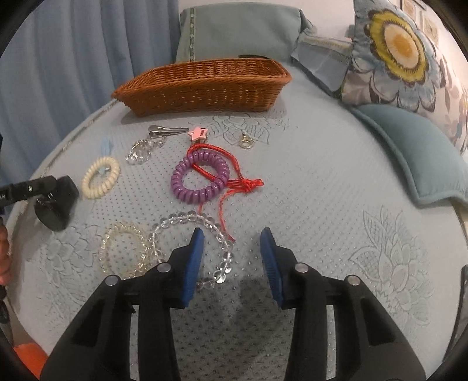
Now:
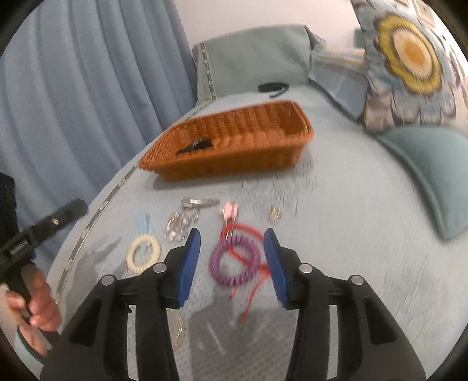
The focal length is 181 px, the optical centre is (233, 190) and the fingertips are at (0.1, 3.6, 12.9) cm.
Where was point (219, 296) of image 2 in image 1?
[181, 213]
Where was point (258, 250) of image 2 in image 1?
[226, 167]
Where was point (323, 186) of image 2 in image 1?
[295, 128]
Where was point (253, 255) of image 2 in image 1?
[221, 171]
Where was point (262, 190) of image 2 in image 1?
[233, 123]
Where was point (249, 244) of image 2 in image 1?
[217, 161]
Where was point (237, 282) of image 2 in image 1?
[201, 196]
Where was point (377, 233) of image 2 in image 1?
[350, 175]
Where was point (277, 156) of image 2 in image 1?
[252, 94]
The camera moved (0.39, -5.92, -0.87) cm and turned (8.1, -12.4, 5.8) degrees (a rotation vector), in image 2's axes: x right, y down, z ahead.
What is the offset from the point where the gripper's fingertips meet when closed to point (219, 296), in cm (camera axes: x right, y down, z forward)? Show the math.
In image 1: (181, 213)
Lens distortion: too large to triangulate
Estimated depth ≈ 15.0 cm
Right of the camera ≈ -1.3 cm
Down from the camera ≈ 10.1 cm
From the fingertips = (right, down, depth) - fingertips = (-1.3, 10.1, 15.0) - (0.1, 3.6, 12.9) = (-1.4, 6.5, 2.1) cm
Would closing now pinch that exact spot? no
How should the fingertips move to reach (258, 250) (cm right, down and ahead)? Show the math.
In image 1: (226, 167)
Lens distortion: small
Without the rotation = (226, 167) rotated by (-8.1, 12.4, -5.8) degrees = (264, 191)
Parallax in y = 191 - 250 = -59 px
Pixels from centre = 191 - 190 = 1 px
Depth = (focal length * move down - pixels from centre * move ahead) / parallax = (181 * (-5.92) - 1 * (-0.87)) / (-59) = (-1071.52 - (-0.87)) / (-59) = -1070.65 / (-59) = 18.1 cm
Right of the camera ≈ 2.6 cm
Down from the camera ≈ 6.3 cm
From the fingertips = (right, down, depth) - fingertips = (2.6, 6.3, 18.1) - (0.1, 3.6, 12.9) = (2.5, 2.7, 5.2) cm
Would closing now pinch that exact spot? no
